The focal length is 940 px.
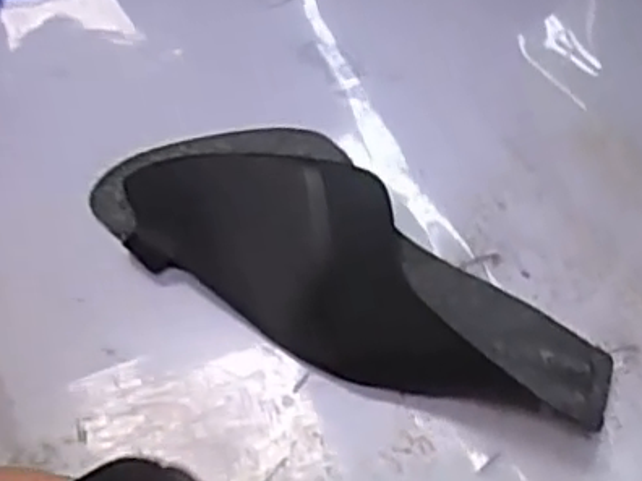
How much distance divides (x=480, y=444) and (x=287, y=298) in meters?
0.11

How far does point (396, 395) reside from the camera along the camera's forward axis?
39.3cm

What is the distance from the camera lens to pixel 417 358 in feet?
1.30

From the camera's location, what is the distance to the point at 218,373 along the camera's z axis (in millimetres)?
409

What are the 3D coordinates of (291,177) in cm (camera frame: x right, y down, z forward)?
(-1.2, -3.1, 46.5)

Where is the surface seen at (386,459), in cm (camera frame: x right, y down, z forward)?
(2.8, 8.8, 37.9)

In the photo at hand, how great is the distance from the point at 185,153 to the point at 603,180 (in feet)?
0.69

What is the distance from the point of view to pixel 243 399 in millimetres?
401

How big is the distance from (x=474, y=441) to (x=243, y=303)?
0.401 ft

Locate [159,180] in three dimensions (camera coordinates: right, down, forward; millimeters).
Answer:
(-75, -29, 478)

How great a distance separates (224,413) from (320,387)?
0.130 ft

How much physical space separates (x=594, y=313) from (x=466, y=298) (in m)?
0.06

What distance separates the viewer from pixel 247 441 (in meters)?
0.39

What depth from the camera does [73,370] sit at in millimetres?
421

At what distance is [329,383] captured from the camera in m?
0.40

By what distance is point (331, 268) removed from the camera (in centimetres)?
43.3

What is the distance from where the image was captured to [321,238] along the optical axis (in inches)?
17.44
